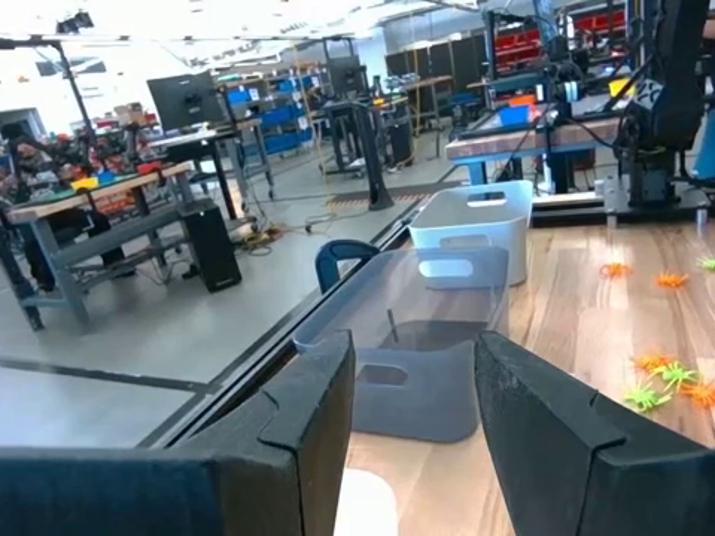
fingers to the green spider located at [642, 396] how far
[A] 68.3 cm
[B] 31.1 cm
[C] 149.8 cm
[B]

